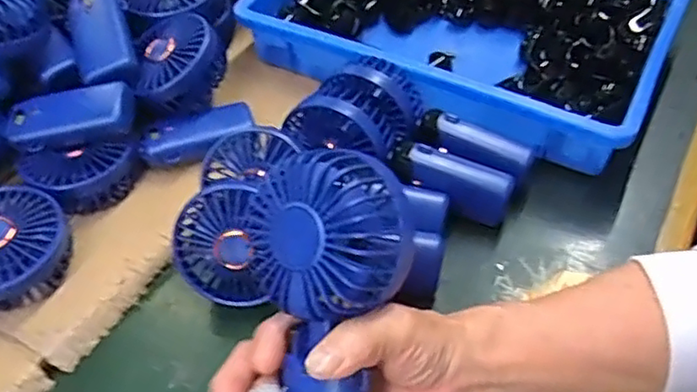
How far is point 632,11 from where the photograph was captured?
56.4cm

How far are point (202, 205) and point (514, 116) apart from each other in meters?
0.250

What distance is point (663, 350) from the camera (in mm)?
369

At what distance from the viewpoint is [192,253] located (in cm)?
44.9

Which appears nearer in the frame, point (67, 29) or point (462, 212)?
point (462, 212)

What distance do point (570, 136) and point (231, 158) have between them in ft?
0.849

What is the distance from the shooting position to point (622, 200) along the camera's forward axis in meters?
0.516

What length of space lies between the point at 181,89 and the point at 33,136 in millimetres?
114

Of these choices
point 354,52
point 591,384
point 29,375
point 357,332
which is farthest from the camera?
point 354,52

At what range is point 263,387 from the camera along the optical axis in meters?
0.328

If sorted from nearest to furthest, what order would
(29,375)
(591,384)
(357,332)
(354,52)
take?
(357,332)
(591,384)
(29,375)
(354,52)

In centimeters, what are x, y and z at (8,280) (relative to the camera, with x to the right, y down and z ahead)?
(-22.9, 5.6, 44.1)

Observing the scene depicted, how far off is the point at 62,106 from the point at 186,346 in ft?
0.696

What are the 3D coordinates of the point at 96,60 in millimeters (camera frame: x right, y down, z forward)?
(-205, -111, 522)

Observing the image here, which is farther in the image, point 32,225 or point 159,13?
point 159,13

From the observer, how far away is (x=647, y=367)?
0.370 m

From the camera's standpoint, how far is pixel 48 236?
18.21 inches

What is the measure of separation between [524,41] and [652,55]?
4.96 inches

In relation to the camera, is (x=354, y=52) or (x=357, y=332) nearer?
(x=357, y=332)

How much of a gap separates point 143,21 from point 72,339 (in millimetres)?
276

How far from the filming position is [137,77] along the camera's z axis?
518 mm

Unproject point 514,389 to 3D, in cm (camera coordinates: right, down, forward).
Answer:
(9.5, 11.1, 36.8)

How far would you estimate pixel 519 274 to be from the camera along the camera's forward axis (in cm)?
46.7
